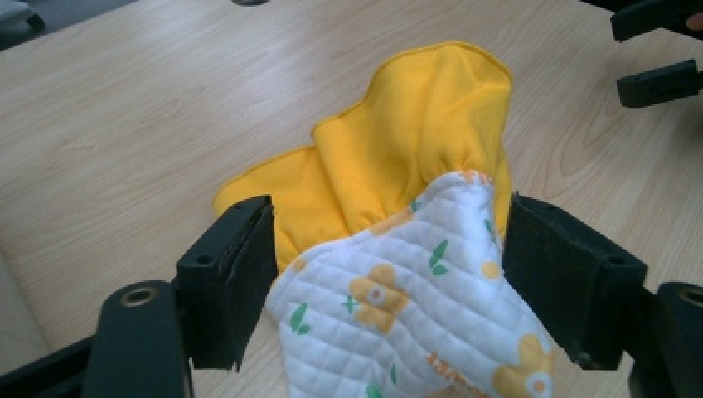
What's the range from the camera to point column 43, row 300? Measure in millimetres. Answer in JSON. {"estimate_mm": 201}
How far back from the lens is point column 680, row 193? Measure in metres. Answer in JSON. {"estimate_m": 0.249}
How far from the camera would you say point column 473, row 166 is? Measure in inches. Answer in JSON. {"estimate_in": 5.8}
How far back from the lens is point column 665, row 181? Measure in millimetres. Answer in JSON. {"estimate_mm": 255}
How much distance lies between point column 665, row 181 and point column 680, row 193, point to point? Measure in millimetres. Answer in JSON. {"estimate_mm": 12}
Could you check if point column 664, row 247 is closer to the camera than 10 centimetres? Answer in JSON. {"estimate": false}
